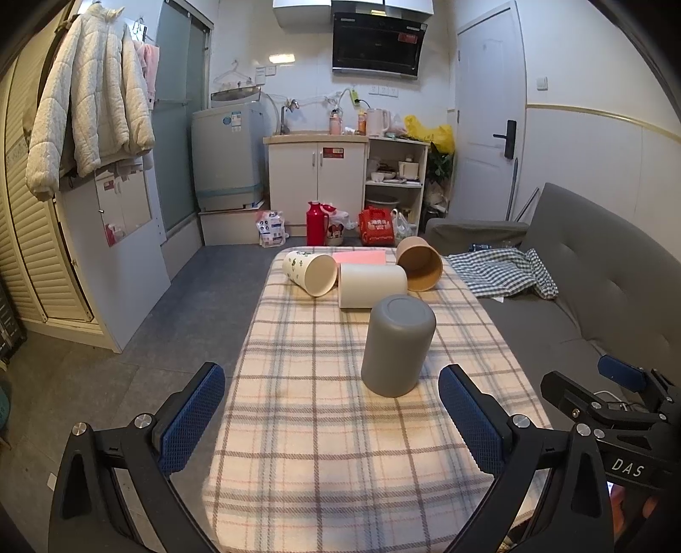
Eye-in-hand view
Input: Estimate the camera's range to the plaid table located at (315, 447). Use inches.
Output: 8.9 inches
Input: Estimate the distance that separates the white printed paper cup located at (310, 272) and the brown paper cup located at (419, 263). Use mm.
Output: 242 millimetres
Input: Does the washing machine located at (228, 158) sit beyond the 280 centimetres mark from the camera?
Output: no
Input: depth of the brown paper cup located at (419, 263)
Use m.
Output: 0.517 metres
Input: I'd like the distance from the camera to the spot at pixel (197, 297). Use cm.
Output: 132.4 centimetres
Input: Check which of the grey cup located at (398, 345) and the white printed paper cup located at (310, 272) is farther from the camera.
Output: the white printed paper cup
